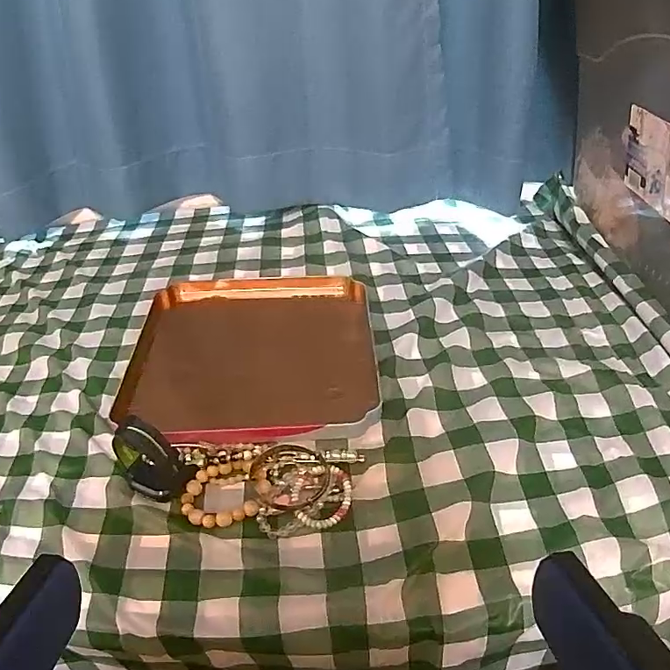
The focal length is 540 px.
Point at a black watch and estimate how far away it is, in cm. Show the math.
Pixel: (148, 459)
Edges: (116, 430), (179, 493)
Apparent size = sqrt((179 - 116)**2 + (493 - 430)**2) = 89 px
Actual size ~ 7.1 cm
Distance = focal length * actual size / apparent size = 540 * 7.1 / 89 = 43.1 cm
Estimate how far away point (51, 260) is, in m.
0.757
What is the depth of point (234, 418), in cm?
49.2
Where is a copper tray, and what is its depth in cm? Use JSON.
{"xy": [253, 358], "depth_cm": 55.6}
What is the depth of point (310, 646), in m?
0.341
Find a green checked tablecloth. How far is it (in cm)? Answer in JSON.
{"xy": [530, 437], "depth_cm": 44.4}
